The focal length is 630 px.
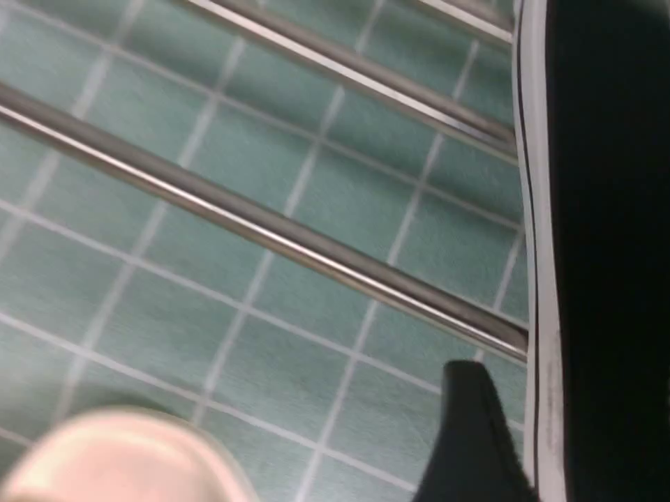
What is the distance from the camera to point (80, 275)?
0.26 m

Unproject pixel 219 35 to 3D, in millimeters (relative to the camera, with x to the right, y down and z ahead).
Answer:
(-53, -98, 290)

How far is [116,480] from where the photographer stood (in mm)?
224

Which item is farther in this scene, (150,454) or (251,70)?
(251,70)

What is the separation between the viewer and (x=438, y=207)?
27.9 cm

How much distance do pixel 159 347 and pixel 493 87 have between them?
18.8 cm

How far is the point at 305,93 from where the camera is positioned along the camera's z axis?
0.29 meters

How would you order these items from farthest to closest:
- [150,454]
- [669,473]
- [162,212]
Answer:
[162,212]
[150,454]
[669,473]

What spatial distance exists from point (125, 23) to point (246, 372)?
0.17m

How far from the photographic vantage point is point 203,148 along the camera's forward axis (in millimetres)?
277

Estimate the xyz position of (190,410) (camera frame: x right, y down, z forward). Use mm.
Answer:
(-58, 64, 252)

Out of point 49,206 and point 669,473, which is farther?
point 49,206

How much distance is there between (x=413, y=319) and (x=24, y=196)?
0.17 meters

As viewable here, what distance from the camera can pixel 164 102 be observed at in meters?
0.28

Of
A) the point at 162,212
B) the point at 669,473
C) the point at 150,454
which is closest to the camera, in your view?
the point at 669,473

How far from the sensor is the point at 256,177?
0.907 feet

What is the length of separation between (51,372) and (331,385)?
0.11m

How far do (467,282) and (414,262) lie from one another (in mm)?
24

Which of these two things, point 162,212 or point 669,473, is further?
point 162,212

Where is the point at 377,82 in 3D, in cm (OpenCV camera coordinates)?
(2.0, -7.7, 28.9)

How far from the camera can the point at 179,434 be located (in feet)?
0.75

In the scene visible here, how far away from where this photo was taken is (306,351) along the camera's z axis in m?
0.26

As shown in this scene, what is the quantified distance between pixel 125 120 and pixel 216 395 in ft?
0.41
